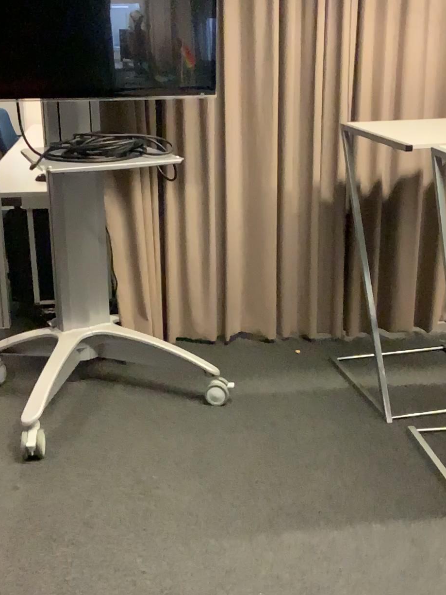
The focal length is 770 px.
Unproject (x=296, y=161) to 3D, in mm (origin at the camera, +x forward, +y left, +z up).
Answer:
(3569, -341, 632)

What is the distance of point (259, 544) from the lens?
2366 millimetres

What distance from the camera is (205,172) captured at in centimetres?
352

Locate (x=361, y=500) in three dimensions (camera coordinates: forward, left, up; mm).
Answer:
(2569, -455, -662)

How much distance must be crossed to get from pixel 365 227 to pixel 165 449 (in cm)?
146

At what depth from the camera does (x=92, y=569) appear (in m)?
2.26

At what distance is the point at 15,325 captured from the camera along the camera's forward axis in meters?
3.91

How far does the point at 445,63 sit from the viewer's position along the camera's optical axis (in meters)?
3.44

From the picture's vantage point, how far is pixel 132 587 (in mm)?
2193

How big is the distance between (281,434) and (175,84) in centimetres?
142

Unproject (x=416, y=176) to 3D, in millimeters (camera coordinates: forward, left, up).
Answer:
(3589, -906, 568)

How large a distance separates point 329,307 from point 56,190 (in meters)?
1.46

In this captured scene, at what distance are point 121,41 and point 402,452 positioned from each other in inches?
72.7

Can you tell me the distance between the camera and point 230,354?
3662 mm

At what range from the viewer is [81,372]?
3.45 meters

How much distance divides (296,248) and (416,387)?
0.87m

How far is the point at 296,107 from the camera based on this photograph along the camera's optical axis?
348cm

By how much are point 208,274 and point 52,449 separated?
3.91 ft
